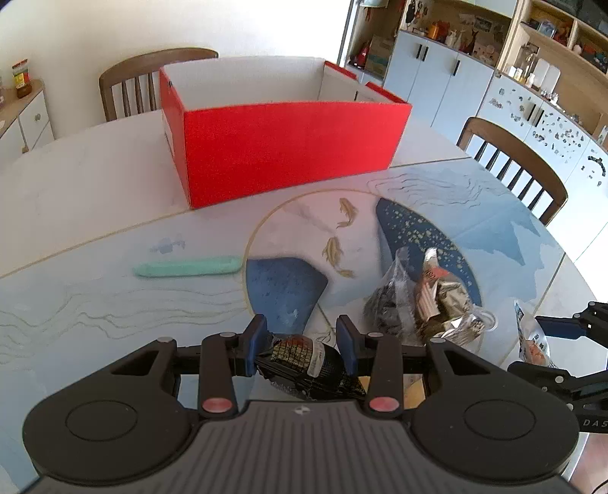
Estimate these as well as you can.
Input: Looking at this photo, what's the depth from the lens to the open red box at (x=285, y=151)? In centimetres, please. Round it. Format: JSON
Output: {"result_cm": 27}
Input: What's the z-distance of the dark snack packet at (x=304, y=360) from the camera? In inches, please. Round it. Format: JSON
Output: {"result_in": 5}
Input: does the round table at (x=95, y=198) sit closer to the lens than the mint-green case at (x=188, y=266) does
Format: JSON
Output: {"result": false}
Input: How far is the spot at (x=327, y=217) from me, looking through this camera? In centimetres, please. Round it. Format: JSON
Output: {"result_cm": 30}
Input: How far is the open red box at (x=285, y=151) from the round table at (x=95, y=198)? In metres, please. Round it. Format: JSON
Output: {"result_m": 0.23}
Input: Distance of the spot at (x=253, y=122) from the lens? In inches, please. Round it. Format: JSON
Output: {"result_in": 9}
